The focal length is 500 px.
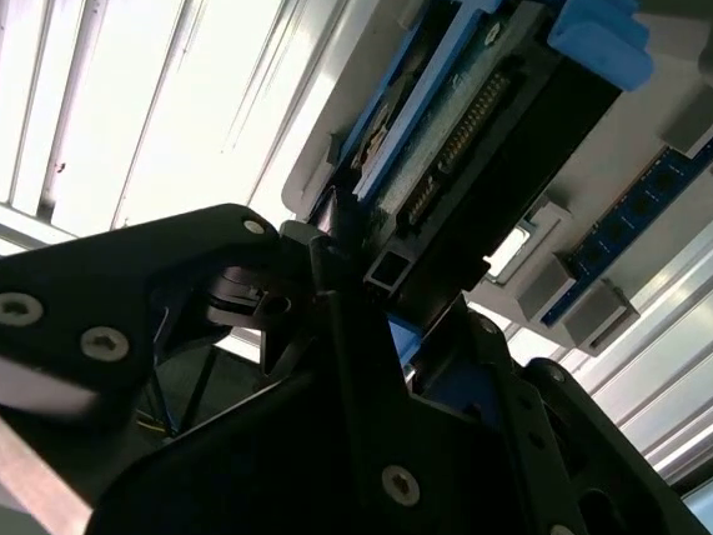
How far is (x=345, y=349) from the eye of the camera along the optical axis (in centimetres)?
8.3

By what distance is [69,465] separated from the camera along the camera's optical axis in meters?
0.060

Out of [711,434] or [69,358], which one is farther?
[711,434]

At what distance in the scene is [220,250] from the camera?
9.6 centimetres

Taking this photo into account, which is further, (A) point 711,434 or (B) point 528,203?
(A) point 711,434

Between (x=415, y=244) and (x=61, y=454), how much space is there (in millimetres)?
76

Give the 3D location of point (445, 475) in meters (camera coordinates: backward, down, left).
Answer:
(-0.076, 0.032, -0.014)

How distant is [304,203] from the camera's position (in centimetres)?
26.0

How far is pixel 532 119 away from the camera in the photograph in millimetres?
94

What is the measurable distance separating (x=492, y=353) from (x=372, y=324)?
34mm

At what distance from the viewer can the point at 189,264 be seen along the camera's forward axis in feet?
0.293

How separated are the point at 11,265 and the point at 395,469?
6.2 cm

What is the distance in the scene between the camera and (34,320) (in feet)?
0.211

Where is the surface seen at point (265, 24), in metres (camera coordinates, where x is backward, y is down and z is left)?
(-0.227, -0.112, 0.042)

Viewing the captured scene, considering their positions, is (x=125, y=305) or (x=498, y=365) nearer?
(x=125, y=305)

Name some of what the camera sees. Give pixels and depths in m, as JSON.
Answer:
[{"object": "disk", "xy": [488, 113], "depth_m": 0.098}]

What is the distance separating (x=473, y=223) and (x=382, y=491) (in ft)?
0.201

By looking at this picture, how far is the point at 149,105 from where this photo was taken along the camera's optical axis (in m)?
0.248
